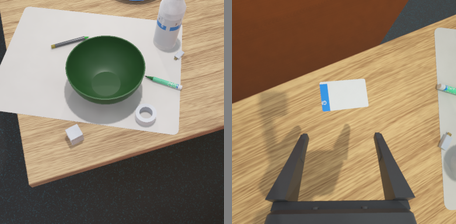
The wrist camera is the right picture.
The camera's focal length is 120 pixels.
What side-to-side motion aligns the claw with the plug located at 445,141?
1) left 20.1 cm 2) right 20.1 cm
2
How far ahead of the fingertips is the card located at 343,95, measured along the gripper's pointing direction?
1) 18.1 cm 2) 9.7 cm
2
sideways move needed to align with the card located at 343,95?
Right 0.4 cm
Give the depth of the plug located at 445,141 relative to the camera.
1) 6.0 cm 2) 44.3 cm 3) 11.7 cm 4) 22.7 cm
4
